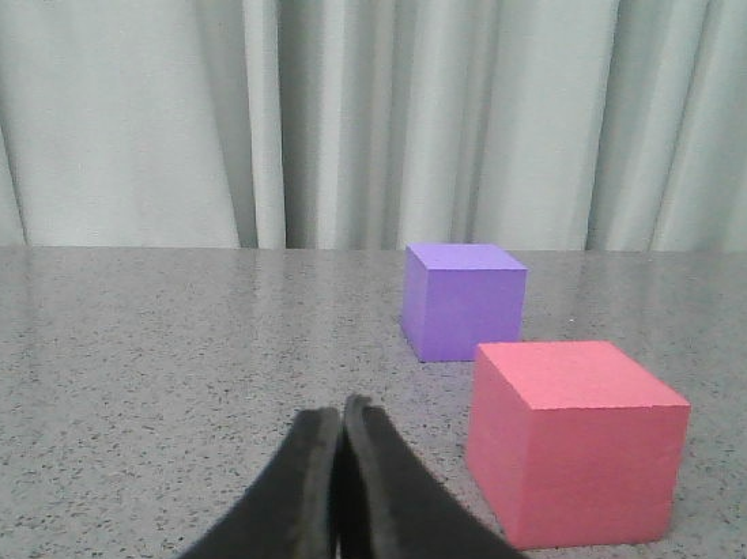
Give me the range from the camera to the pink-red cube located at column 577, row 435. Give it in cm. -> 23.6 centimetres
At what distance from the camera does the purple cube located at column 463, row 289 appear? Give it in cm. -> 39.3 centimetres
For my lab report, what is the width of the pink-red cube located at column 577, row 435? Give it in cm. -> 8.5 centimetres
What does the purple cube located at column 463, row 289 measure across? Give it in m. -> 0.078 metres
